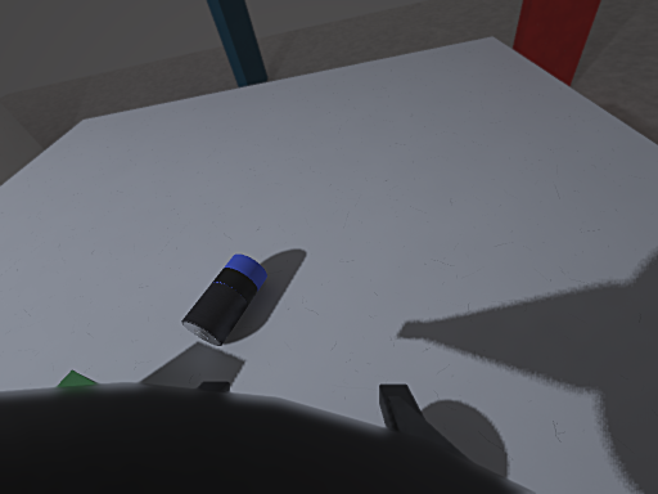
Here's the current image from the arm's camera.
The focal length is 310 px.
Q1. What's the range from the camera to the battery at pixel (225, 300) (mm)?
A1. 173mm

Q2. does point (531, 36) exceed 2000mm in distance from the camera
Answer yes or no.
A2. no

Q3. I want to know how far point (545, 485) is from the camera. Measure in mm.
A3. 115mm

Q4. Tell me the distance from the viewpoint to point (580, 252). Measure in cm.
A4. 18.0cm

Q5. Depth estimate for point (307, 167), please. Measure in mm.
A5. 297mm

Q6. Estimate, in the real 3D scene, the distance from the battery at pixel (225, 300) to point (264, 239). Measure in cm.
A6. 7.4cm

